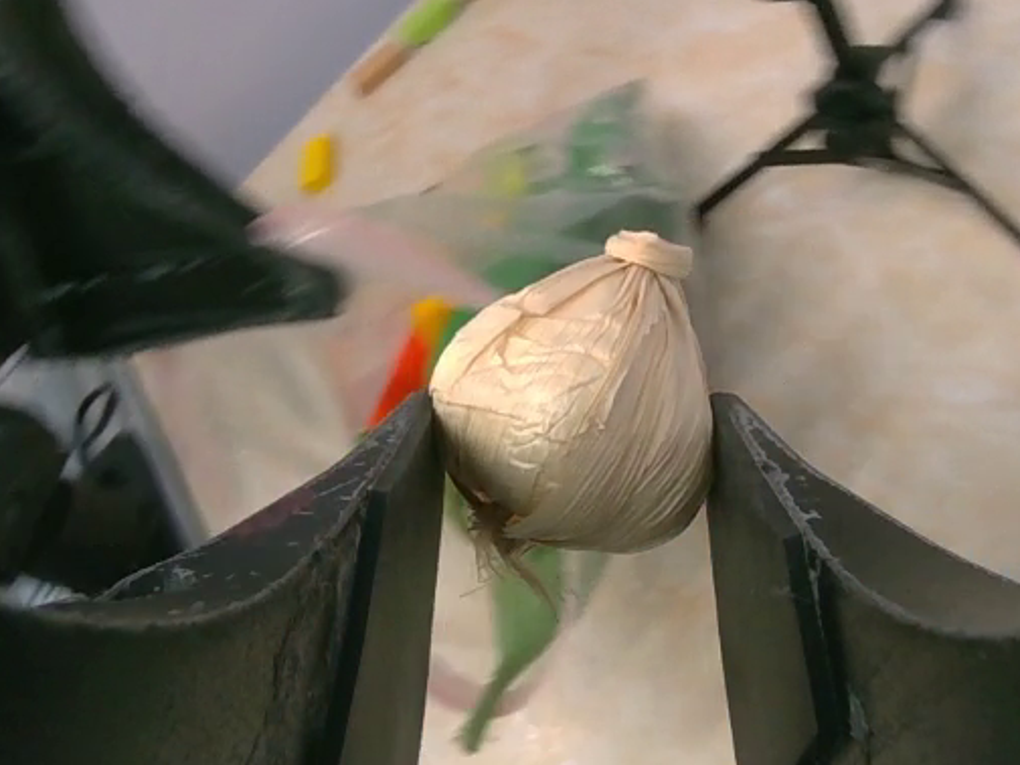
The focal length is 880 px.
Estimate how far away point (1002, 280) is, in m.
0.37
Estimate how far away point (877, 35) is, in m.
0.48
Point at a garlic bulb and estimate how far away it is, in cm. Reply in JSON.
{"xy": [577, 399], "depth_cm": 12.5}
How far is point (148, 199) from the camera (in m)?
0.24
